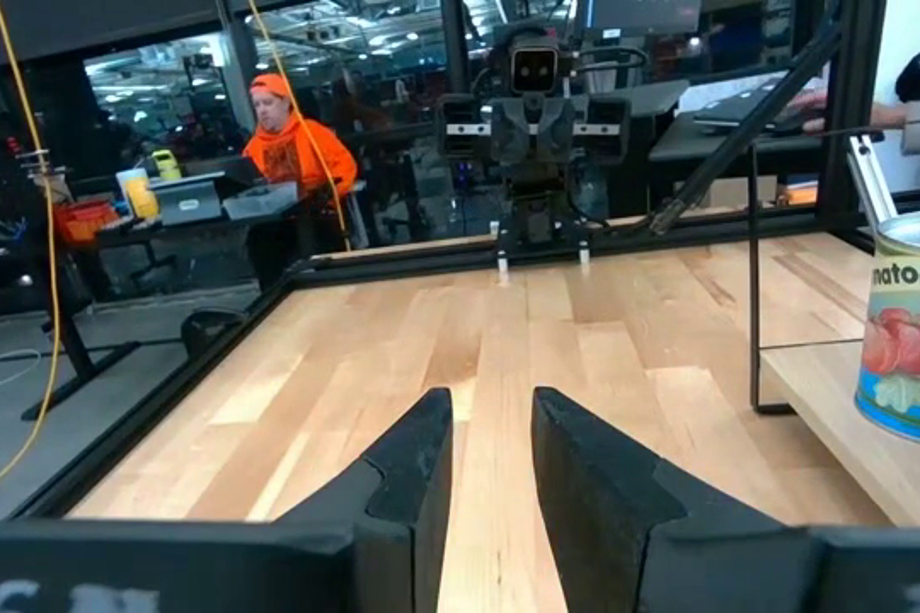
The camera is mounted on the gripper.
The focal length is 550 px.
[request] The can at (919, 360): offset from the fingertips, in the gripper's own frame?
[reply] 212 millimeters to the right, 51 millimeters down and 134 millimeters forward
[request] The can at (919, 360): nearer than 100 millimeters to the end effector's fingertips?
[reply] no
